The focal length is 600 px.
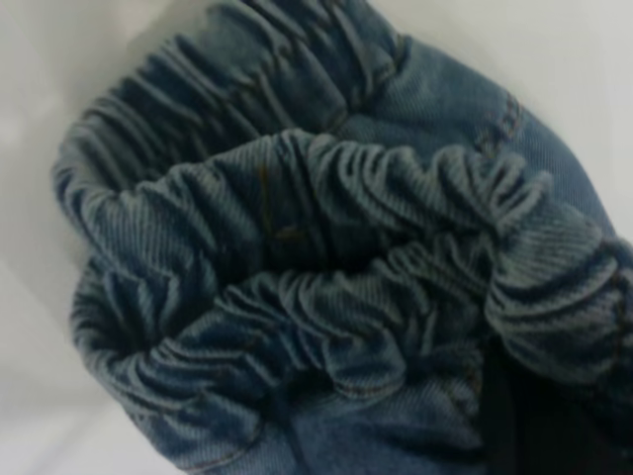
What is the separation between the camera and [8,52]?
0.203 meters

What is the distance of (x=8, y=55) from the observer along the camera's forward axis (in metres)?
0.204

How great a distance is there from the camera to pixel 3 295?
0.704 ft

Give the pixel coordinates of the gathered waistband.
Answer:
[326, 198]

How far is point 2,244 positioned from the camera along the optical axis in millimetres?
212
